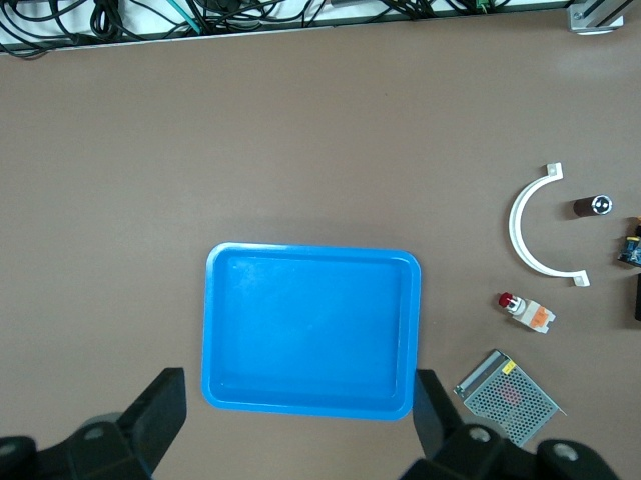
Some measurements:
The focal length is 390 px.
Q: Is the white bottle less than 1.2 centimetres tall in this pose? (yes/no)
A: no
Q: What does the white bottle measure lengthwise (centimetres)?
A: 8.0 centimetres or so.
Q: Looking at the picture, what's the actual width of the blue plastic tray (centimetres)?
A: I'd put it at 33.4 centimetres.
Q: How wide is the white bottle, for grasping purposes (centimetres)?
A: 3.7 centimetres, roughly.
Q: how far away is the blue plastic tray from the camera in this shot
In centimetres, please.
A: The camera is 63.1 centimetres from the blue plastic tray.
